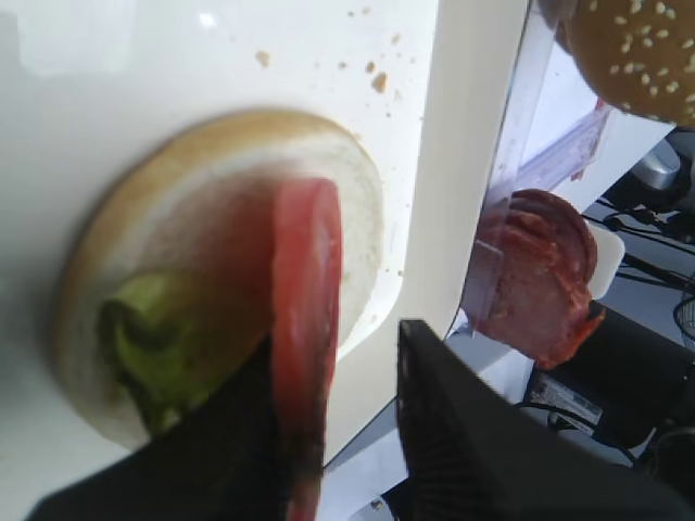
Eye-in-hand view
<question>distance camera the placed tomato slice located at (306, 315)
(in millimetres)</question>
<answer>95 millimetres.</answer>
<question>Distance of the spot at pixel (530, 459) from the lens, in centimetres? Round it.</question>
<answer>Looks like 6 centimetres.</answer>
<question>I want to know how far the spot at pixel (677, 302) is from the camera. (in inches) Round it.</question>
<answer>30 inches from the camera.</answer>
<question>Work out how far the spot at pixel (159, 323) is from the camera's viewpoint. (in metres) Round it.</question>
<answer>That's 0.11 metres.</answer>
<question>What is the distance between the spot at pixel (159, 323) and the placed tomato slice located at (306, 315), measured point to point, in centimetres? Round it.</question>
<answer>3 centimetres or so.</answer>
